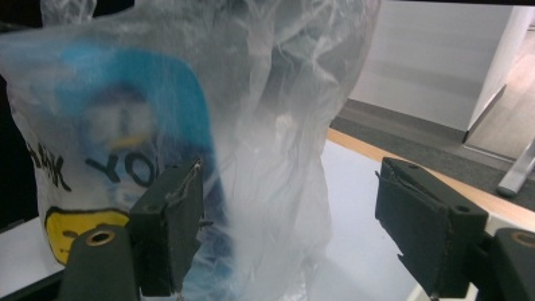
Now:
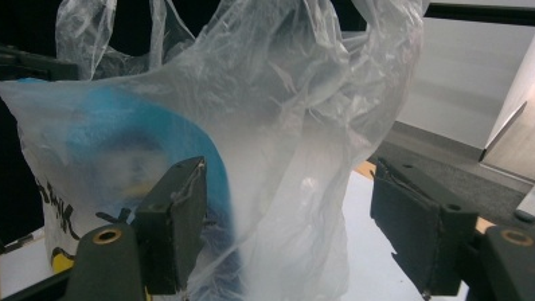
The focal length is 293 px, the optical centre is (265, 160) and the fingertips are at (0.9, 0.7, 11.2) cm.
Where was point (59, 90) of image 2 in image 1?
[46, 37]
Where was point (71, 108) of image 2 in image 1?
[58, 54]
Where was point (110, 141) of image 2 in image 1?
[98, 91]
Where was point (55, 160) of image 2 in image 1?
[45, 115]
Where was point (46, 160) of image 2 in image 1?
[36, 118]
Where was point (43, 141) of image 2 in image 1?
[33, 96]
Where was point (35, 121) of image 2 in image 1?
[24, 75]
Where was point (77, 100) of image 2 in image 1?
[63, 45]
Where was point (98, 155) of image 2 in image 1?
[87, 106]
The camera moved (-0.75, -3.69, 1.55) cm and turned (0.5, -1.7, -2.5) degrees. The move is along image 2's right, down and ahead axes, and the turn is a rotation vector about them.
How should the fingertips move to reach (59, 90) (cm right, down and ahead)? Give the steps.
In image 1: (46, 37)
Lens distortion: small
Corrected for the turn = (46, 37) rotated by (-0.5, 1.7, 2.5) degrees = (65, 34)
Shift in y = 34 - 90 = -56 px
Pixels from centre = 34 - 160 = -126 px
Depth = (focal length * move down - pixels from centre * move ahead) / shift = (293 * (-3.69) - (-126) * 1.55) / (-56) = (-1081.17 - (-195.3)) / (-56) = -885.87 / (-56) = 15.8 cm
Right of the camera = (x - centre x) * depth / focal length = (59 - 265) * 15.8 / 293 = -11.1 cm
Down from the camera = (y - centre y) * depth / focal length = (90 - 160) * 15.8 / 293 = -3.8 cm
From the fingertips = (right, down, depth) - fingertips = (-11.1, -3.8, 15.8) - (0.9, 0.7, 11.2) = (-12.0, -4.5, 4.6) cm
If I closed now, would that point be between the fingertips? no
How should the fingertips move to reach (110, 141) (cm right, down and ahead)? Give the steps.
In image 1: (98, 91)
Lens distortion: small
Corrected for the turn = (98, 91) rotated by (-0.5, 1.7, 2.5) degrees = (113, 88)
Shift in y = 88 - 141 = -53 px
Pixels from centre = 88 - 160 = -72 px
Depth = (focal length * move down - pixels from centre * move ahead) / shift = (293 * (-3.69) - (-72) * 1.55) / (-53) = (-1081.17 - (-111.6)) / (-53) = -969.57 / (-53) = 18.3 cm
Right of the camera = (x - centre x) * depth / focal length = (110 - 265) * 18.3 / 293 = -9.7 cm
Down from the camera = (y - centre y) * depth / focal length = (141 - 160) * 18.3 / 293 = -1.2 cm
From the fingertips = (right, down, depth) - fingertips = (-9.7, -1.2, 18.3) - (0.9, 0.7, 11.2) = (-10.6, -1.9, 7.1) cm
If I closed now, would that point be between the fingertips? no
